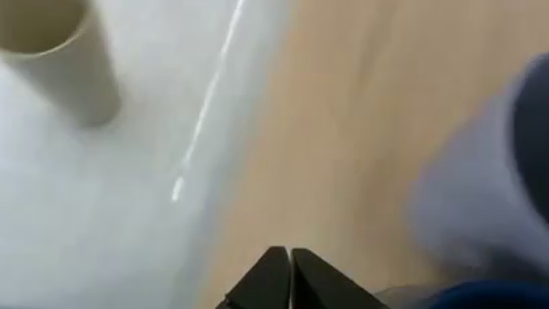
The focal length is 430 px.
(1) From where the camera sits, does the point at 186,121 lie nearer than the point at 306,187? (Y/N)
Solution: N.
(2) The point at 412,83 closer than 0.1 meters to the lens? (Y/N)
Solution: N.
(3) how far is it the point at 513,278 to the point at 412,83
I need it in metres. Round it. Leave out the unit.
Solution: 0.13
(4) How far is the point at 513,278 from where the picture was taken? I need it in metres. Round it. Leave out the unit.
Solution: 0.18
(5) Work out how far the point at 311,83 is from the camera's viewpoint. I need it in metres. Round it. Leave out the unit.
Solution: 0.26
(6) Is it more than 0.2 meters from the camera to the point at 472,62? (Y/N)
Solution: Y.
